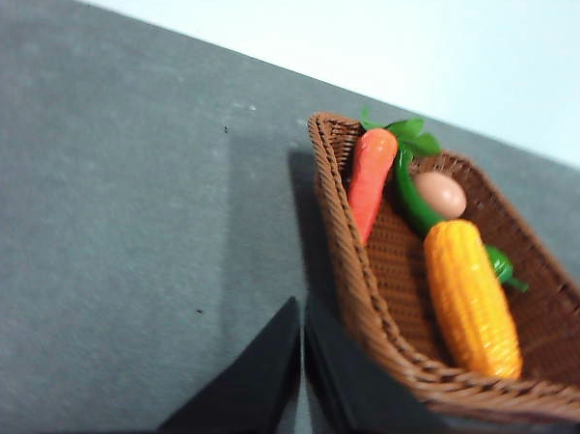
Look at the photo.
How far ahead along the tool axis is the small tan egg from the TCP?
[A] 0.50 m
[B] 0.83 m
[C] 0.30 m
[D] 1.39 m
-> C
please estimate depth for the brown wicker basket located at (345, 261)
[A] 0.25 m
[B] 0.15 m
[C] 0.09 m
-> A
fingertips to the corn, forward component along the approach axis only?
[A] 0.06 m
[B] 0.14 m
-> B
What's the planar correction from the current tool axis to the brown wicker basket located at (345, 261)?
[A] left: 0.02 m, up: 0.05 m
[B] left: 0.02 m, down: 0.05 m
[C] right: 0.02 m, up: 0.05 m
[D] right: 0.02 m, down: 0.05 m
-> D
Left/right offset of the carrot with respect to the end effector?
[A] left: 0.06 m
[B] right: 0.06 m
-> B
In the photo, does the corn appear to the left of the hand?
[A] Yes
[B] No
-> B
